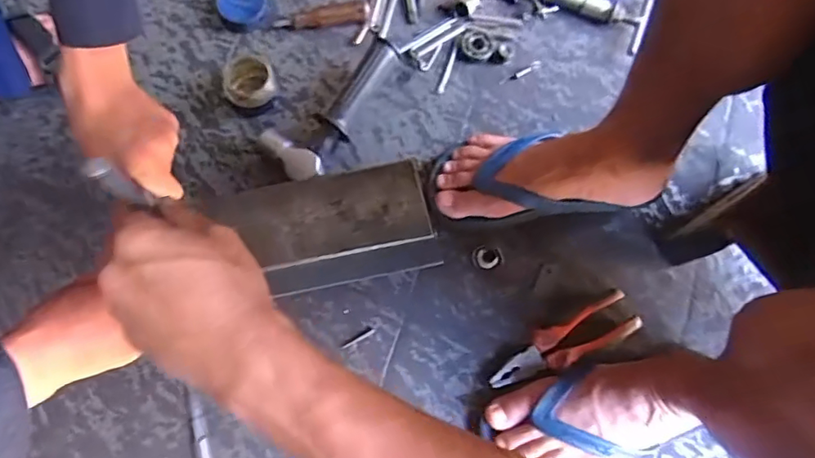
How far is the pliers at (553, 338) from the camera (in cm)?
59.1
